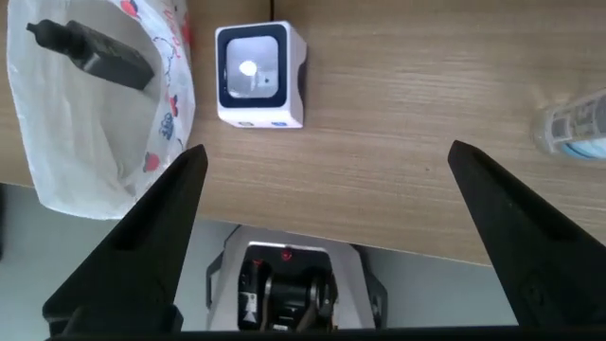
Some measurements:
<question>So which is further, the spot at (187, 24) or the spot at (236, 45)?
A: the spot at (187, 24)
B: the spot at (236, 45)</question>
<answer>A</answer>
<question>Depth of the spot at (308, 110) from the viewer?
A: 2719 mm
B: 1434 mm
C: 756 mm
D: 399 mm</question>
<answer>D</answer>
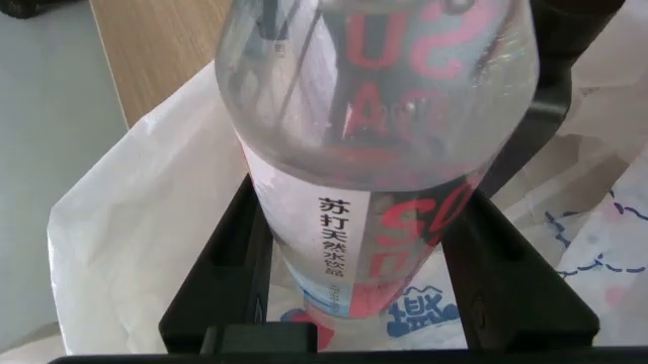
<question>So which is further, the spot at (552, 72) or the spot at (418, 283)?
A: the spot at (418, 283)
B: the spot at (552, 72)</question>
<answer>A</answer>
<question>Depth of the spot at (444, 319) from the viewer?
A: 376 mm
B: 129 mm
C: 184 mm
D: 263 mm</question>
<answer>C</answer>
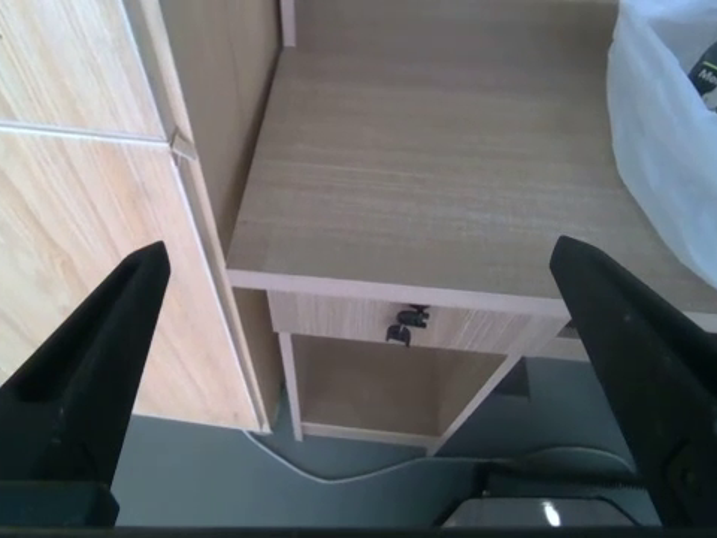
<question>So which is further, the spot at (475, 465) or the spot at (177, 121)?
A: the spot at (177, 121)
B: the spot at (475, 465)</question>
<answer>B</answer>
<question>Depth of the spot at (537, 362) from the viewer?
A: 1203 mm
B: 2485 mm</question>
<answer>A</answer>
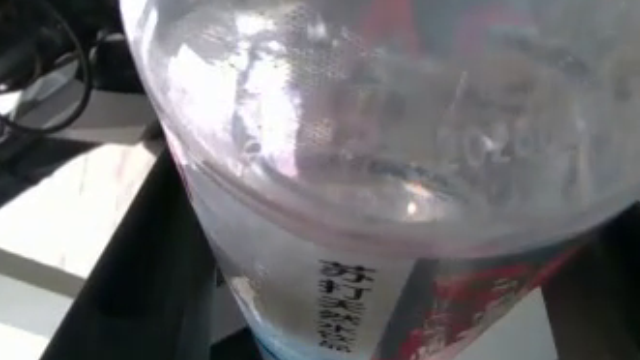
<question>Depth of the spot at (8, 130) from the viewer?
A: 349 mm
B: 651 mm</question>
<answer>B</answer>
